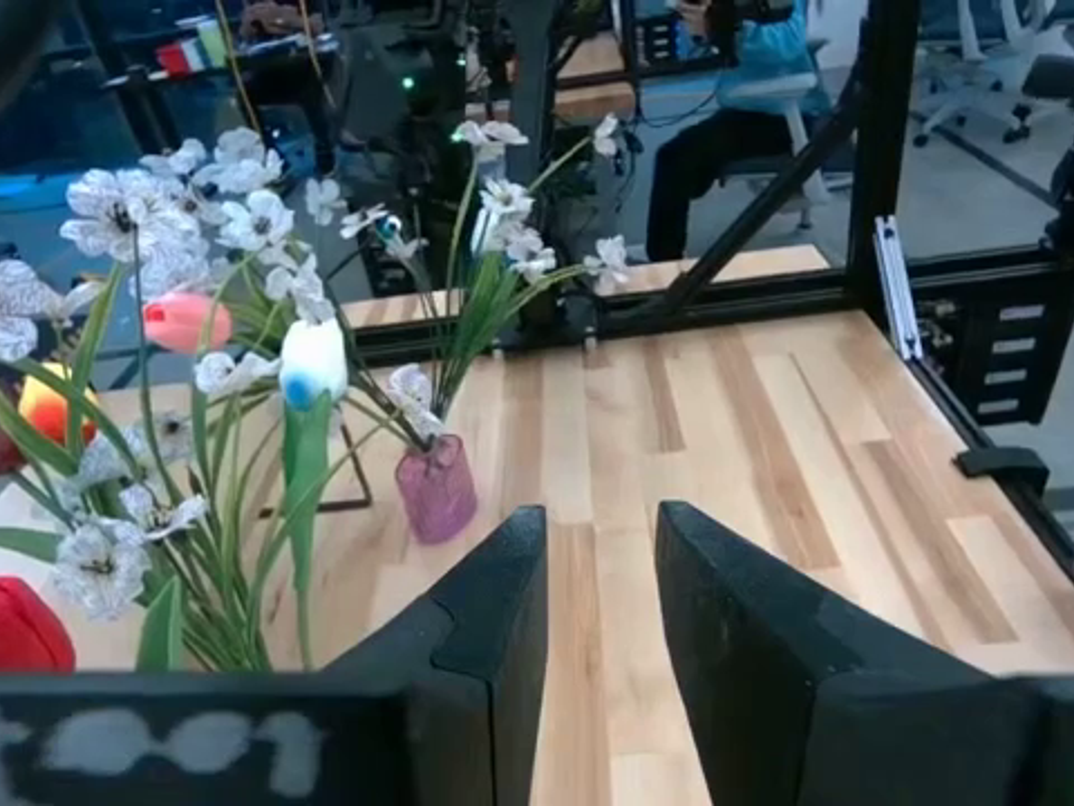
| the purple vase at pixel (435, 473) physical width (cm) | 5.9 |
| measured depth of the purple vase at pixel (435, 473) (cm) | 58.4 |
